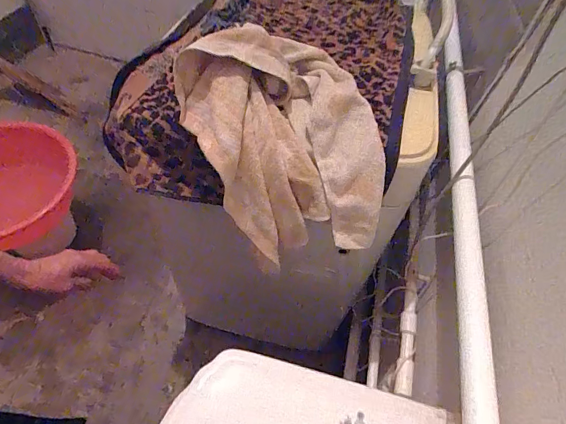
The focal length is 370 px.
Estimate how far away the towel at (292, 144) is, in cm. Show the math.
Edge pixels: (236, 26), (350, 250)
Physical size: about 32.8 cm
Size in the image = sqrt((350 - 236)^2 + (250 - 26)^2) = 251 px
Depth = focal length * physical size / size in the image = 370 * 32.8 / 251 = 48.4 cm
